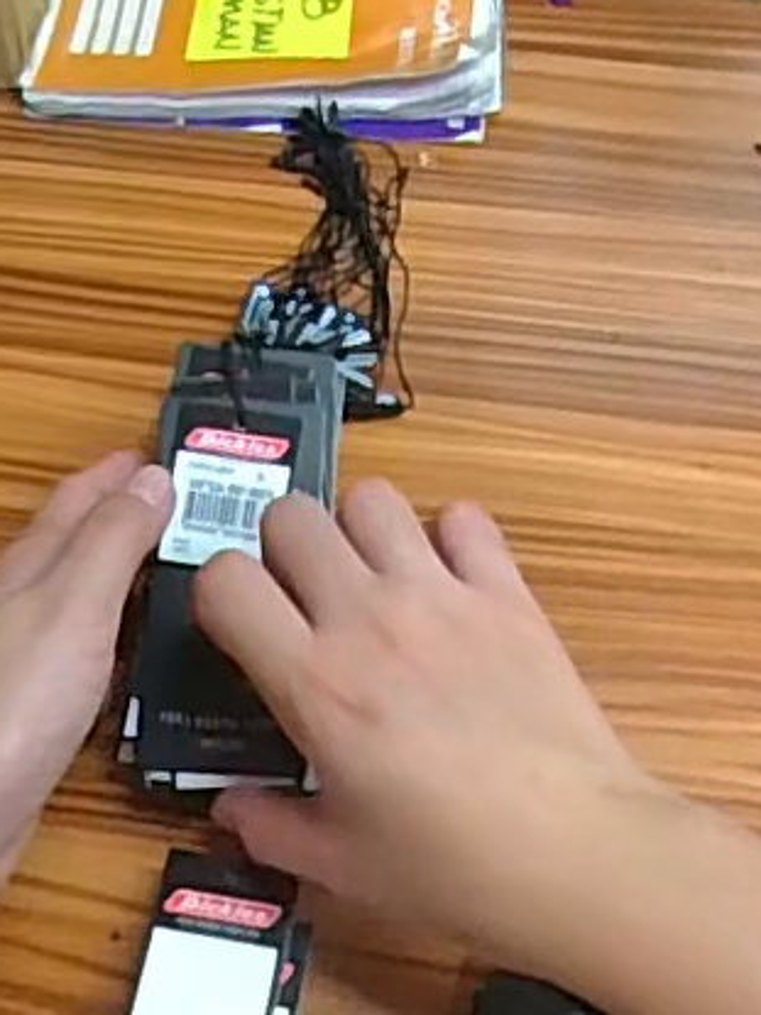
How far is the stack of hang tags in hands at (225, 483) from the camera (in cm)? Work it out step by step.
Opposite edges: (245, 343), (205, 791)
Real size: about 13.3 cm
Size in the image = sqrt((245 - 205)^2 + (791 - 343)^2) = 450 px
Focal length: about 1370 px
Distance = focal length * real size / size in the image = 1370 * 13.3 / 450 = 40.5 cm
